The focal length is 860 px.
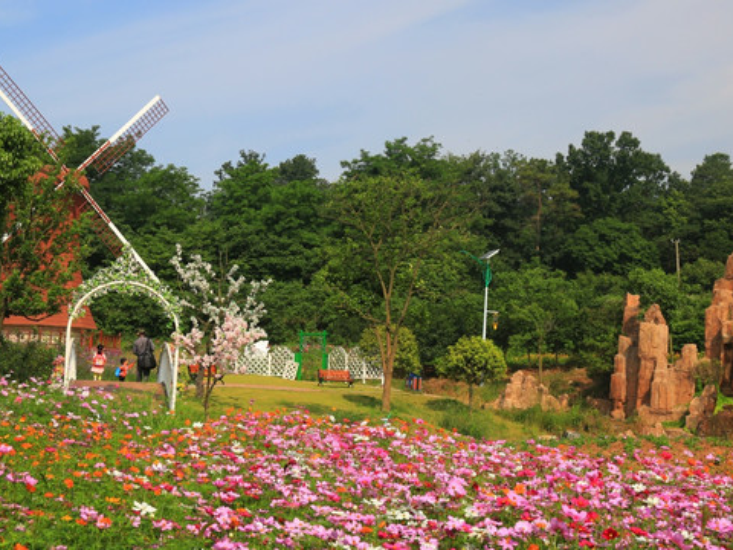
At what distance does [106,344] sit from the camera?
43574 mm

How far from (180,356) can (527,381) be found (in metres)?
14.2

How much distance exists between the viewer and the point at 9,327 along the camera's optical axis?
3285 centimetres

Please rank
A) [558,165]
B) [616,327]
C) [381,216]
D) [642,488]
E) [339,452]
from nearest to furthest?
[642,488]
[339,452]
[381,216]
[616,327]
[558,165]

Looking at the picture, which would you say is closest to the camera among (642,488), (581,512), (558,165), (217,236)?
(581,512)

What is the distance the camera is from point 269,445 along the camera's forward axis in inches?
398

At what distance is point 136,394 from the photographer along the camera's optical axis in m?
16.8

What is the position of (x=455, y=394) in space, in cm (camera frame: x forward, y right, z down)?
(3641, 378, 507)

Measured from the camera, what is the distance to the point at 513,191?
68948 millimetres

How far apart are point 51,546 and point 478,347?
23.6 metres

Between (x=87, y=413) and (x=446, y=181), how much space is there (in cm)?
5034

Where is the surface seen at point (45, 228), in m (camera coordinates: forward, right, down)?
(20.64, -7.77, -1.13)

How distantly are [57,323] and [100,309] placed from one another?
38.7ft

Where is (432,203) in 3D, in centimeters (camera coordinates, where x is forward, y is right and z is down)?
(2661, 205, -220)

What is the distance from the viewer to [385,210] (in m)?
26.5

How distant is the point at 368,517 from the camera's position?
253 inches

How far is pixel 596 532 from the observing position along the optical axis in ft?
21.8

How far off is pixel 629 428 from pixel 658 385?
232cm

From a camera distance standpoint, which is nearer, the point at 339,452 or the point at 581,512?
the point at 581,512

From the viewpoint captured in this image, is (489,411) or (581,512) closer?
(581,512)

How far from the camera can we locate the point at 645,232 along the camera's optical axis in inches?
2632

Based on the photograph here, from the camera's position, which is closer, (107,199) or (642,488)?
(642,488)

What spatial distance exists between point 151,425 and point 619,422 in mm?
17677
